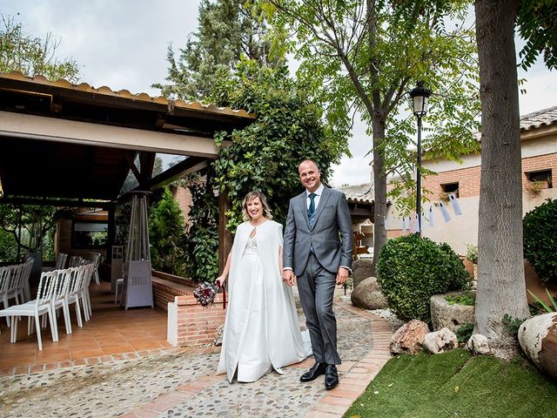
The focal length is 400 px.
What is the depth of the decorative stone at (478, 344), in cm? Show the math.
Opposite edges: (466, 345), (489, 345)
Physical span ~ 18.8 cm
Span in the image = 489 - 466 = 23 px
Distance from the camera = focal length * physical span / span in the image = 400 * 18.8 / 23 = 327.0 cm
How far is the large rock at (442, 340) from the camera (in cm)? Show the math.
Opposite edges: (423, 346), (456, 335)
Physical span ~ 30.7 cm
Span in the image = sqrt((456 - 423)**2 + (346 - 335)**2) = 35 px
Distance from the camera = focal length * physical span / span in the image = 400 * 30.7 / 35 = 350.9 cm
